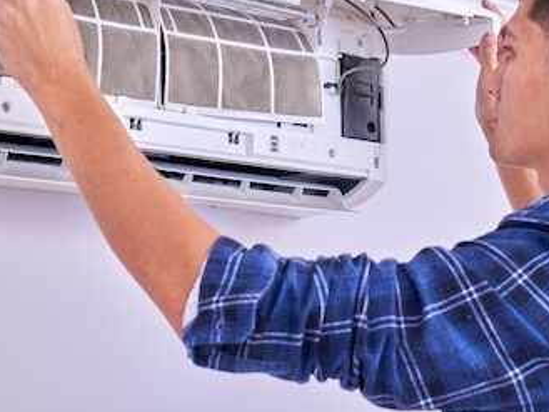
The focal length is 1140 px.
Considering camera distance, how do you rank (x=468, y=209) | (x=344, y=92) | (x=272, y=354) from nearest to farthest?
(x=272, y=354) → (x=344, y=92) → (x=468, y=209)

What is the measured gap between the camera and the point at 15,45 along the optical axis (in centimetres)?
92

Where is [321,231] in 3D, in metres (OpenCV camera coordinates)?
(0.08, 0.04, 2.02)

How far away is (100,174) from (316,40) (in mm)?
854

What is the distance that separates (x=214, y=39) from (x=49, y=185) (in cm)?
30

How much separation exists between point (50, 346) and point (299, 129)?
0.48 m

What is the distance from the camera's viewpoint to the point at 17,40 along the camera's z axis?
919 millimetres

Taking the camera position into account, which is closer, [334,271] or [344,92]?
[334,271]

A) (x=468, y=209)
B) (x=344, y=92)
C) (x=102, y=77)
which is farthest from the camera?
(x=468, y=209)

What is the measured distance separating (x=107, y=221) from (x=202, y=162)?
2.51 ft

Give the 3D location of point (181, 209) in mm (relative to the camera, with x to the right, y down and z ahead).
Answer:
(-70, 2, 850)

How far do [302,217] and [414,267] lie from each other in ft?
3.71

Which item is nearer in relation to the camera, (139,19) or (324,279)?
(324,279)

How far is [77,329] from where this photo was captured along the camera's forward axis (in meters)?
1.70

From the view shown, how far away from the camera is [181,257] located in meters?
0.83

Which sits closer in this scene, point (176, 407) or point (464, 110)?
point (176, 407)

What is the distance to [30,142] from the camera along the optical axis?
1.48 meters

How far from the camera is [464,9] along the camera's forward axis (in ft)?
5.15

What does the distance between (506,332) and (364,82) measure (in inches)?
37.1

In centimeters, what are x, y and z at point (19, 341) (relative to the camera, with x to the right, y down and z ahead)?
(-36, 19, 163)

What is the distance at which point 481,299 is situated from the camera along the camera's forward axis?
84 cm

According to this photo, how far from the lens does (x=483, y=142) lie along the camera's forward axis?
7.53ft

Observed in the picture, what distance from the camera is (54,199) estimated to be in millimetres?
1704
